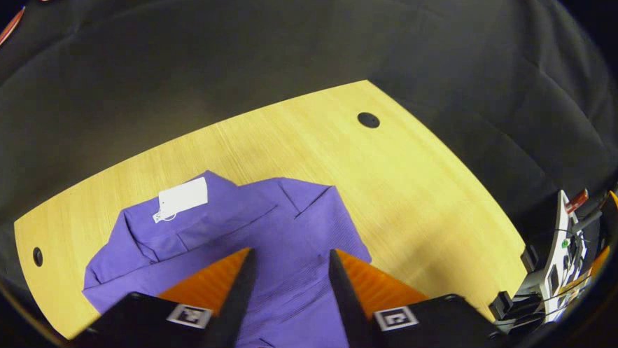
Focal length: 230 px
Which is closer: the purple garment @ (x=238, y=225), the tabletop @ (x=406, y=190)? purple garment
distance from camera to the spot at (x=308, y=36) (inches)? Number only. 13.0
How far away from the viewer does the spot at (x=218, y=138) sit (inches)? Number only. 16.4
In this picture, how far from the camera is the spot at (x=248, y=76) (inches)? Number only. 14.0
So how far away from us is the spot at (x=462, y=91) in this picture (inches)? Number only. 20.5
